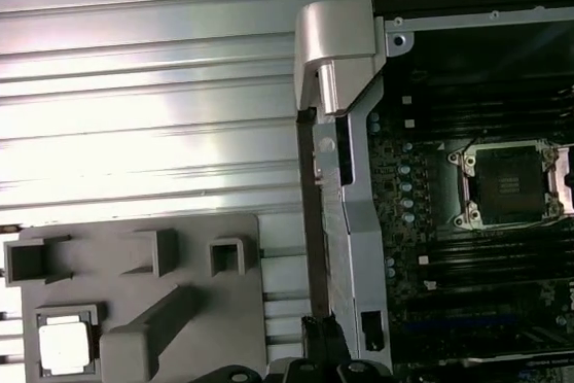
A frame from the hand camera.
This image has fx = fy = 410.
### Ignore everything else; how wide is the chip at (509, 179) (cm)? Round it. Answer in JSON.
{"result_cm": 6}

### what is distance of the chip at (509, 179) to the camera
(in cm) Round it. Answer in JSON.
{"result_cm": 35}

